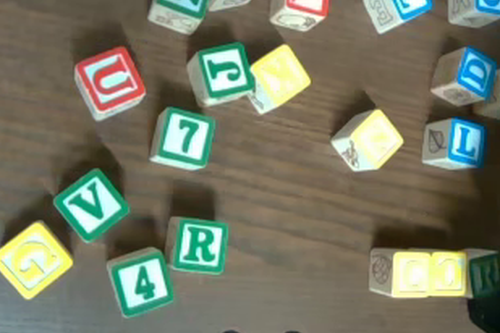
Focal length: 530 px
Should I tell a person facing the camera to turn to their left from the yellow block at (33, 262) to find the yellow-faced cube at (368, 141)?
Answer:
yes
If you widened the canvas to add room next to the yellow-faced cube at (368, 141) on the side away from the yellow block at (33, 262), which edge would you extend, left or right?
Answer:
right
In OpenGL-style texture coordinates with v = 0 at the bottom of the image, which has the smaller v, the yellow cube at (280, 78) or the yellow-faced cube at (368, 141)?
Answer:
the yellow-faced cube
